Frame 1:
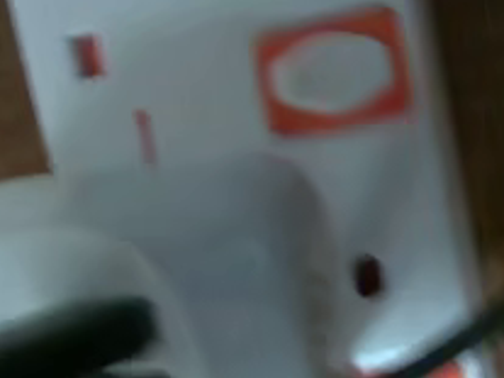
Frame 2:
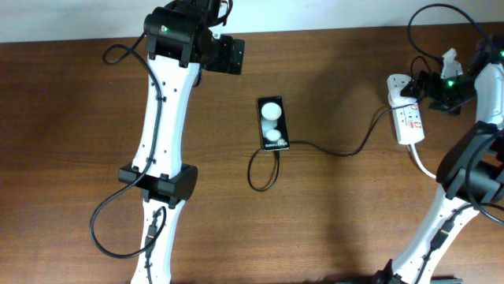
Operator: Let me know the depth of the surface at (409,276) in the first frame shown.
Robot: 0.120 m
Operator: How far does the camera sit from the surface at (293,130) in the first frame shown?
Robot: 0.121 m
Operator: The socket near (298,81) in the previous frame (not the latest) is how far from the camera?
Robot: 0.120 m
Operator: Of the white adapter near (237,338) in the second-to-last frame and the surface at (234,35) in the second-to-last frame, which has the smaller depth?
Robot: the white adapter near (237,338) in the second-to-last frame
